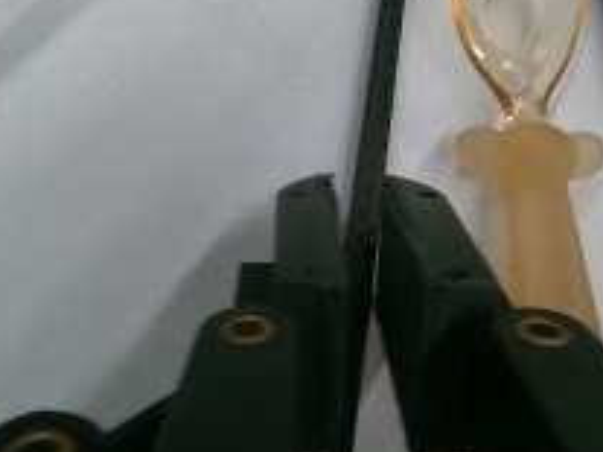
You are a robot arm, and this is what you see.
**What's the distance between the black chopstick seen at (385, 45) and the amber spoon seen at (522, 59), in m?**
0.029 m

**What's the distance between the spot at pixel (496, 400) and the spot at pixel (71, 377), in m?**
0.070 m

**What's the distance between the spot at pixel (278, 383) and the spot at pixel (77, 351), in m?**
0.058 m

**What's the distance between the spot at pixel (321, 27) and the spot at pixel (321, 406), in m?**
0.085 m

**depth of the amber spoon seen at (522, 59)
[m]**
0.133 m

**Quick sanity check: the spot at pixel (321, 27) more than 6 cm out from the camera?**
Yes

